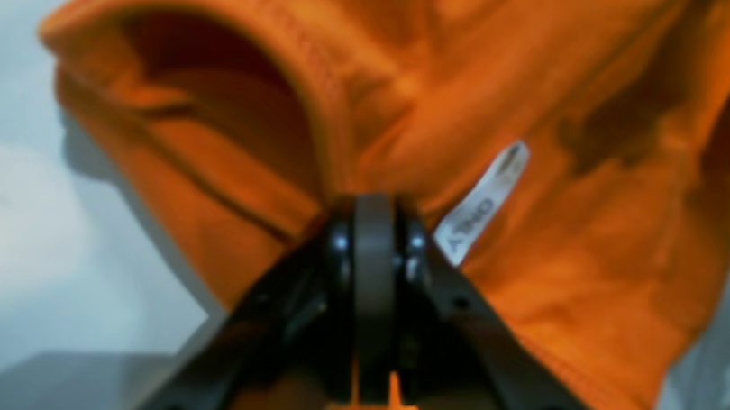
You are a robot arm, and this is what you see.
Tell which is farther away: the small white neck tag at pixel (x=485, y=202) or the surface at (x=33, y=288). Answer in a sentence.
Between the small white neck tag at pixel (x=485, y=202) and the surface at (x=33, y=288), the object deeper in the scene is the small white neck tag at pixel (x=485, y=202).
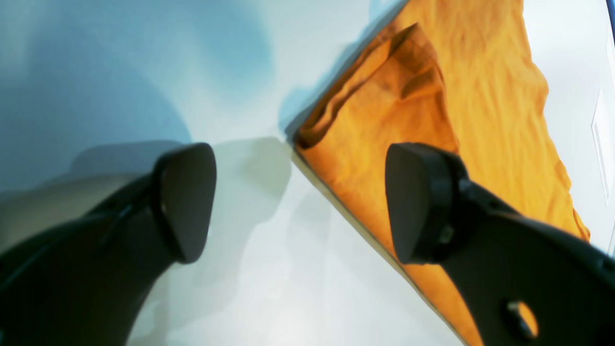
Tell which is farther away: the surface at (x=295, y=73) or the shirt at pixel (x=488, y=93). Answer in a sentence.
Between the surface at (x=295, y=73) and the shirt at pixel (x=488, y=93), the object deeper in the scene is the shirt at pixel (x=488, y=93).
